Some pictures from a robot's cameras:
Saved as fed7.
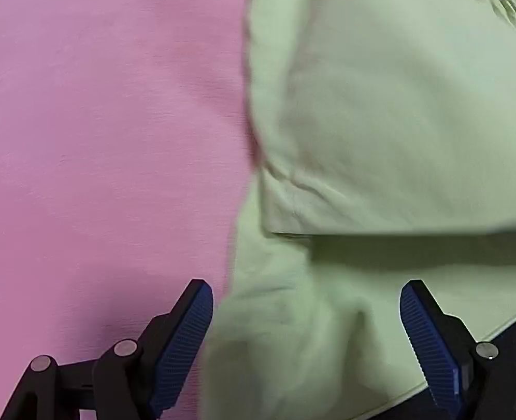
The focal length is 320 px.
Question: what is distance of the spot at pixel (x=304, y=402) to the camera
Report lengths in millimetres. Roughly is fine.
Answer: About 142 mm

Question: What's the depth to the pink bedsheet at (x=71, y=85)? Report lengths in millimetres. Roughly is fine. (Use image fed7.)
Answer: About 200 mm

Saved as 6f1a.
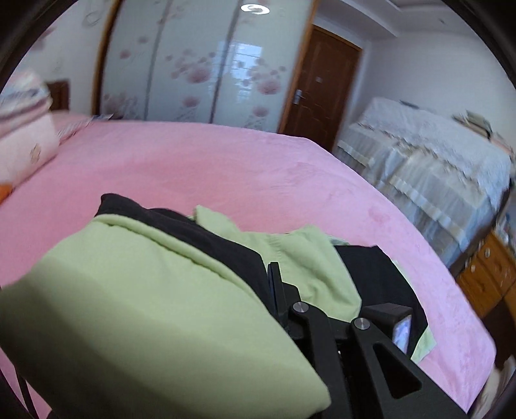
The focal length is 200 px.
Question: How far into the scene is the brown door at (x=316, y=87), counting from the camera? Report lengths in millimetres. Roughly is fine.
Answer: About 2061 mm

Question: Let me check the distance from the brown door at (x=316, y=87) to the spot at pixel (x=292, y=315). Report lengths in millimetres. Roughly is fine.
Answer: About 2743 mm

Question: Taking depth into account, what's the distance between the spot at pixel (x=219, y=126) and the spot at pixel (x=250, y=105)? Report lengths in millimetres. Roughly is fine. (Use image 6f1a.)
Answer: About 923 mm

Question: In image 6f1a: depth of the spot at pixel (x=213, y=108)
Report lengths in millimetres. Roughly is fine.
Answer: About 1662 mm

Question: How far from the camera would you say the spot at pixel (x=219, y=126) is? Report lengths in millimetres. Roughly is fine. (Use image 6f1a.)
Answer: About 1023 mm

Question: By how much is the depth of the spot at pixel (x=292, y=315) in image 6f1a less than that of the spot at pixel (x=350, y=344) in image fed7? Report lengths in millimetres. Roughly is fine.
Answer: 75 mm

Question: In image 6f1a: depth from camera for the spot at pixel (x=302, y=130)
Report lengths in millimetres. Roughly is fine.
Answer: About 2439 mm

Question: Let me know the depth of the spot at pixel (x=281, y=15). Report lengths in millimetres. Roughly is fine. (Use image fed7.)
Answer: About 192 mm

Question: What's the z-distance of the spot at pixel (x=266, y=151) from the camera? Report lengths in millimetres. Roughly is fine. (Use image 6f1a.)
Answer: About 732 mm

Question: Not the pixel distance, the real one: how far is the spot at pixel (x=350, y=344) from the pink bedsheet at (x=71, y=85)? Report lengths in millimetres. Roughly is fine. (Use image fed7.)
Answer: About 256 mm

